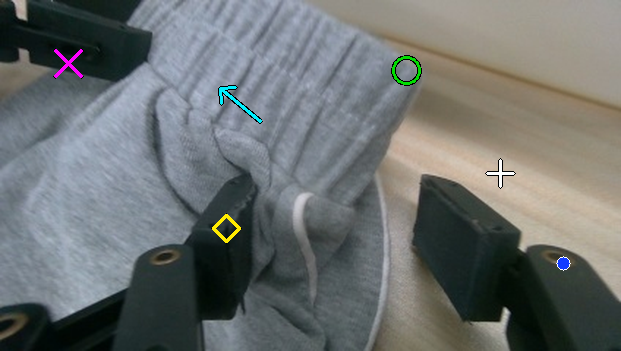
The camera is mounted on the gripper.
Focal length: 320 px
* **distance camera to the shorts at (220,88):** 4.1 in.
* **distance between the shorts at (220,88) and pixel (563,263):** 4.0 in.
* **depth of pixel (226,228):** 2.7 in.
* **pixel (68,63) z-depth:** 4.1 in.
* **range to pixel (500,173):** 4.6 in.
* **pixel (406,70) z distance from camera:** 3.5 in.
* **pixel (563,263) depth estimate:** 2.4 in.
